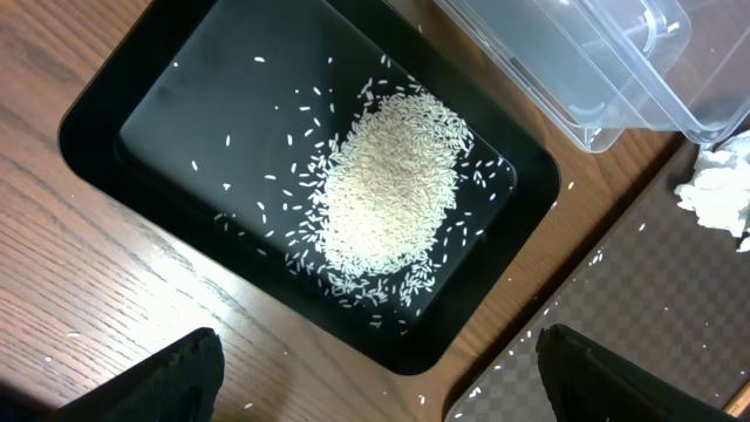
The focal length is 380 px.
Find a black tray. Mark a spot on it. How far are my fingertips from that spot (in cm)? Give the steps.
Where the fingertips would meet: pixel (374, 346), depth ≈ 9.5 cm
Black tray: pixel (181, 92), depth ≈ 24.4 cm
Forward = object depth − fingertip depth = 24.4 − 9.5 = 14.9 cm
Right of the fingertips ≈ -12.6 cm
Down from the fingertips ≈ -11.1 cm
Distance = √(forward² + right² + down²) = √(14.9² + (-12.6)² + (-11.1)²) = 22.4 cm
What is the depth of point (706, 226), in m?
0.347
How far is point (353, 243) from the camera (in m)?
0.281
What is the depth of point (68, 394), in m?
0.258
